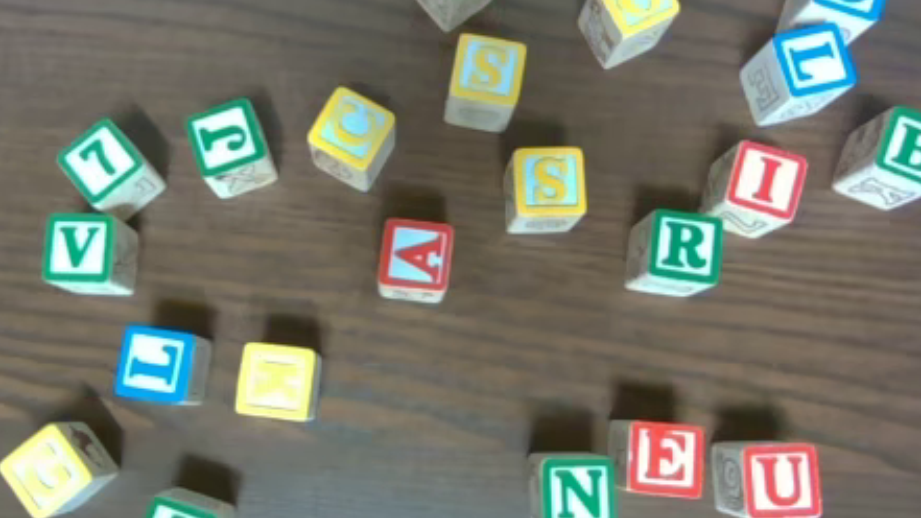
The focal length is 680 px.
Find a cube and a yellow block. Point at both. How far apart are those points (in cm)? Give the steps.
Cube: pixel (59, 466), depth ≈ 28.4 cm
Yellow block: pixel (276, 379), depth ≈ 28.5 cm
Difference in the image plane ≈ 9.8 cm
Depth difference = 28.5 - 28.4 = 0.1 cm
Distance = sqrt(difference in the image plane^2 + depth difference^2) = sqrt(9.8^2 + 0.1^2) = 9.8 cm
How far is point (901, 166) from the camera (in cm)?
28.8
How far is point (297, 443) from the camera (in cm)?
31.2
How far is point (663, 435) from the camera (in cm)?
27.9
